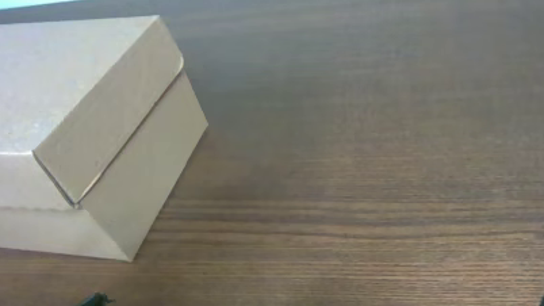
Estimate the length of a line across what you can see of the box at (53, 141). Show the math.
Actual span ≈ 15.9 cm
Edge pixels: (53, 22), (53, 251)
Apparent span = 251 - 22 = 229 px
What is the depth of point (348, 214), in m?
0.28
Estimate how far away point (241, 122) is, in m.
0.37
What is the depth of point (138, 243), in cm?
28.7
